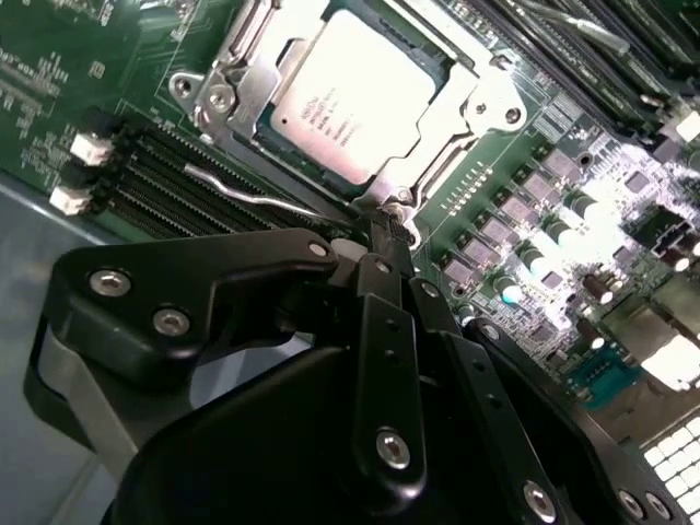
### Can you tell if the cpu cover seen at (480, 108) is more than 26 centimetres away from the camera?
nope

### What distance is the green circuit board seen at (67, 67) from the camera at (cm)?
13.9

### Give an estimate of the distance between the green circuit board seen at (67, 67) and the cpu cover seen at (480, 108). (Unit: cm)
13.5

